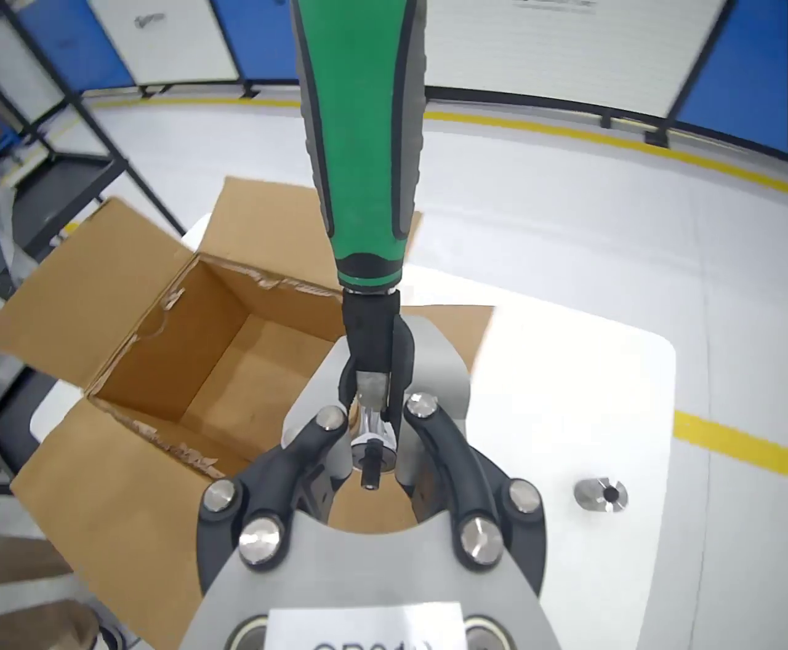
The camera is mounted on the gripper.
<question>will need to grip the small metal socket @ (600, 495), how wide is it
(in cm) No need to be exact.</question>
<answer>4 centimetres</answer>
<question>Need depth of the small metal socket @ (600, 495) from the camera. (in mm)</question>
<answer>323 millimetres</answer>
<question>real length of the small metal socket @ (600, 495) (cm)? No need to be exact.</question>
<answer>6 centimetres</answer>
